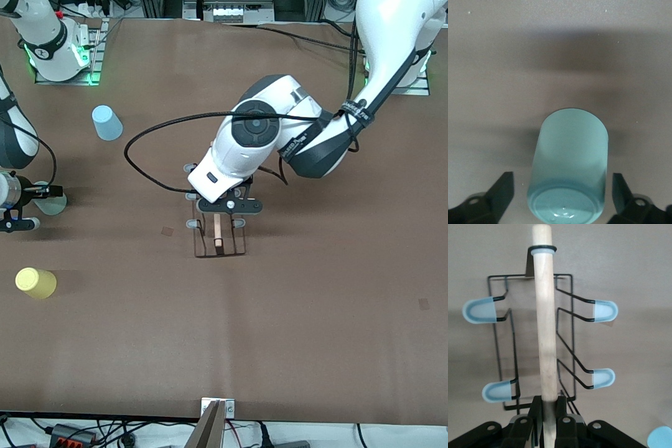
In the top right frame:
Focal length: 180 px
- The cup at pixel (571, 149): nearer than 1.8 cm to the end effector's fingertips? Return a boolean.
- false
